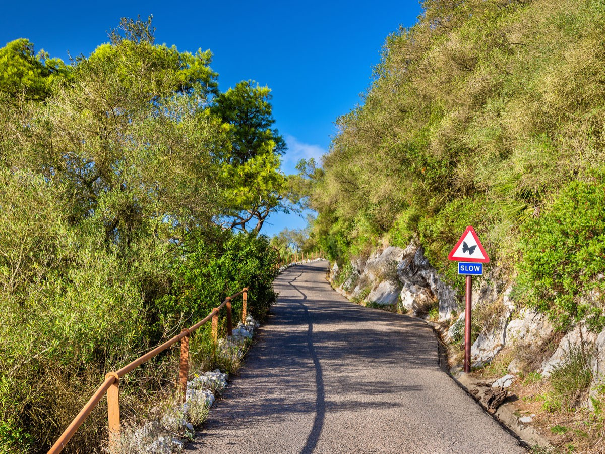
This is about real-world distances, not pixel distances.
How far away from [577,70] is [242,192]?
14978 millimetres

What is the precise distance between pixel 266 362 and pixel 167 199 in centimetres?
443

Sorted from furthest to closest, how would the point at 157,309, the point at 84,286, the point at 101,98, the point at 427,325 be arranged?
1. the point at 427,325
2. the point at 101,98
3. the point at 157,309
4. the point at 84,286

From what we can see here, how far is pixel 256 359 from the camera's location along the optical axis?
887cm

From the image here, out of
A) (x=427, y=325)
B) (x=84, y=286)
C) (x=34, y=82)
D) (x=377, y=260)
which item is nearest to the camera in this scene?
(x=84, y=286)

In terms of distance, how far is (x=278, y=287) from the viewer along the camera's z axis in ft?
86.5

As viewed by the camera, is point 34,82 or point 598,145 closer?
point 598,145

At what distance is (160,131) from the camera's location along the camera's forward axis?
1069 centimetres

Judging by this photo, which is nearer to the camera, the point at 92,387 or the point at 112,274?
the point at 92,387

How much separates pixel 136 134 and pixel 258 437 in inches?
312

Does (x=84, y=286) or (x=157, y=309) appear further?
(x=157, y=309)

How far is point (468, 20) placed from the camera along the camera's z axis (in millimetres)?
14750

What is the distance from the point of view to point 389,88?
761 inches

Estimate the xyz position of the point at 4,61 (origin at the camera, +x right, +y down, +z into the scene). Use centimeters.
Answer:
(-1245, -692, 1844)

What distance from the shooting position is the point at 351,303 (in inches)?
795

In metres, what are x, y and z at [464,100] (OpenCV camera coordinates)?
(4.41, -3.44, 12.01)

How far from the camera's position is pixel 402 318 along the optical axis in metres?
15.4

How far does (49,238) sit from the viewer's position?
26.7ft

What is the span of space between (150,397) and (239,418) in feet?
4.37

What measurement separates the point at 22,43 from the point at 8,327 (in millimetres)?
18504

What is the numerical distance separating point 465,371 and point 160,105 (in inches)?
385

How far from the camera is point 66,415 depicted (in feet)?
18.7

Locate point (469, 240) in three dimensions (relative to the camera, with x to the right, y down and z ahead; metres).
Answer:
(3.25, 0.27, 8.59)
